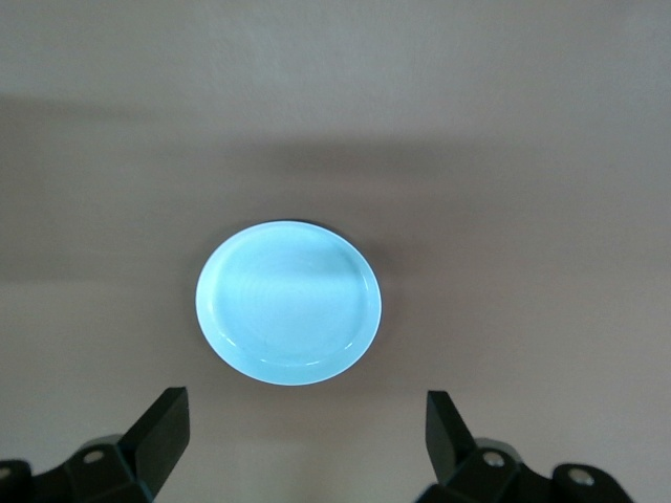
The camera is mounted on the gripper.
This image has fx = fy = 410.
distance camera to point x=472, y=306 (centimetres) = 43.4
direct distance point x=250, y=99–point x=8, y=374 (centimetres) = 41.1
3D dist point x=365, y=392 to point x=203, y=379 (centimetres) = 18.5
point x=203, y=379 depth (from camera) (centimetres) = 46.0
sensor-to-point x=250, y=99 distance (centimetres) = 35.9
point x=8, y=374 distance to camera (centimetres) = 45.2
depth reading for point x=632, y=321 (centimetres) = 44.4
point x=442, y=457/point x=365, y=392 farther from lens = point x=365, y=392
